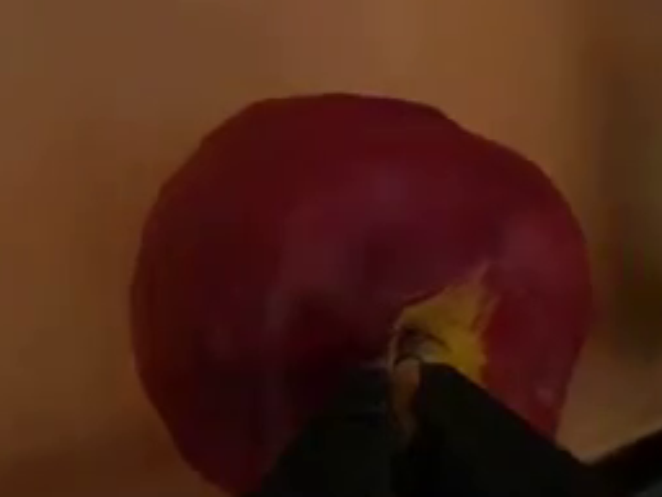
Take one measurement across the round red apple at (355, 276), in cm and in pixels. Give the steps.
True span ≈ 7.2 cm
Edges: (132, 319), (584, 233)
Span in the image = √((584 - 132)² + (319 - 233)²) = 460 px
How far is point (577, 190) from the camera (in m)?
0.225
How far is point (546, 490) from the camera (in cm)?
7.0
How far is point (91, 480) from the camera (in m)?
0.198
